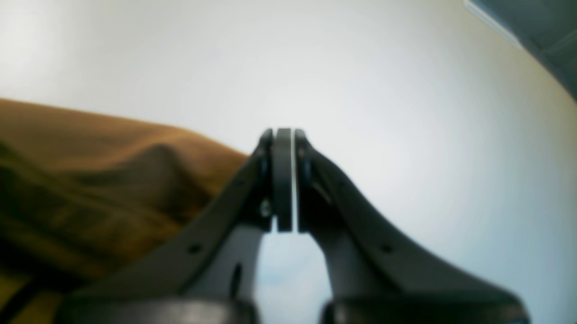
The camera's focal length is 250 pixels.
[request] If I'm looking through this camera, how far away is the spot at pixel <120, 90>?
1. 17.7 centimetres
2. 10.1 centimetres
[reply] 1. 17.7 centimetres
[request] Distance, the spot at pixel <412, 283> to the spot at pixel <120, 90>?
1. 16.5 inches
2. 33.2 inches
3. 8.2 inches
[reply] 3. 8.2 inches
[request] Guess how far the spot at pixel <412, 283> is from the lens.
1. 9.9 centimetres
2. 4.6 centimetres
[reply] 2. 4.6 centimetres
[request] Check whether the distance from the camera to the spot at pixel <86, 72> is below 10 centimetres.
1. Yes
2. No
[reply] 2. No
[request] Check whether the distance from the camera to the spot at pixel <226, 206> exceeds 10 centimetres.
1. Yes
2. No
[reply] 2. No
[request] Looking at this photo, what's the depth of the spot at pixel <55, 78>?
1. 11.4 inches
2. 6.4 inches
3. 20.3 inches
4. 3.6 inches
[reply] 2. 6.4 inches
